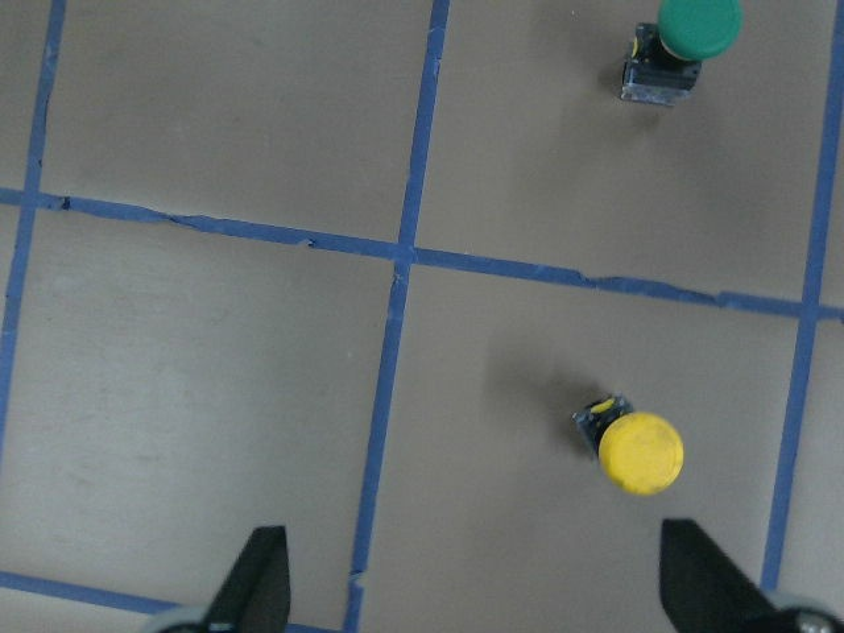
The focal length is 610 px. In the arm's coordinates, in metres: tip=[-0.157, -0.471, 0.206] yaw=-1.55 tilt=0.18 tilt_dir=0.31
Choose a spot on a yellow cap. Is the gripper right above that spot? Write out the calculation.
Yellow cap: pixel (640, 451)
Where the gripper would land: (464, 433)
Offset right in the image ≈ 0.082 m
Offset up in the image ≈ 0.000 m
Image right, in the arm's axes = (cos(yaw), sin(yaw)) = (cos(-1.55), sin(-1.55)) = (0.021, -1.000)
Image up, in the arm's axes = (-sin(yaw), cos(yaw)) = (1.000, 0.021)
Move = offset right × image right + offset up × image up = 0.082 × (0.021, -1.000) + 0.000 × (1.000, 0.021) = (0.002, -0.082) m
Goal = tip + move = (-0.157, -0.471) + (0.002, -0.082) = (-0.155, -0.553) m
Distance to move = √(0.002² + (-0.082)²) = 0.082 m
Lined up (within 0.02 m)? 0.082 ≥ 0.02, so no
